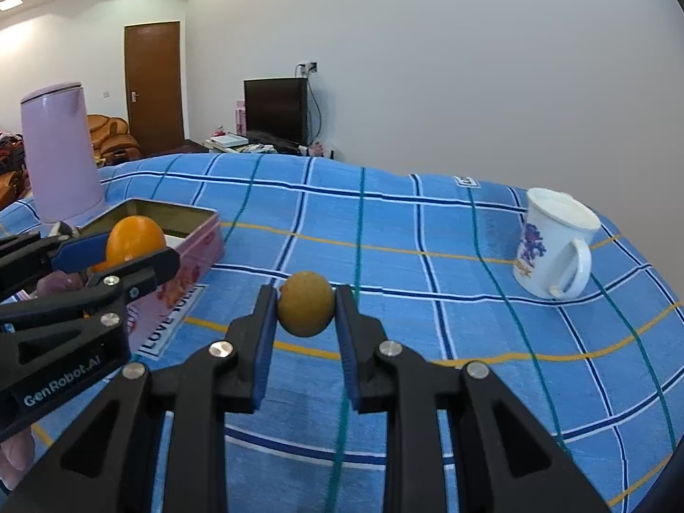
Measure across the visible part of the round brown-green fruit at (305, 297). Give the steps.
Real size ≈ 2.8 cm
Edges: (305, 271), (305, 337)
Apparent size = 337 - 271 = 66 px
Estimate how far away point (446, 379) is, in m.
0.067
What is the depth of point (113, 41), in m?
2.931
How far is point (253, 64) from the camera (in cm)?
228.6
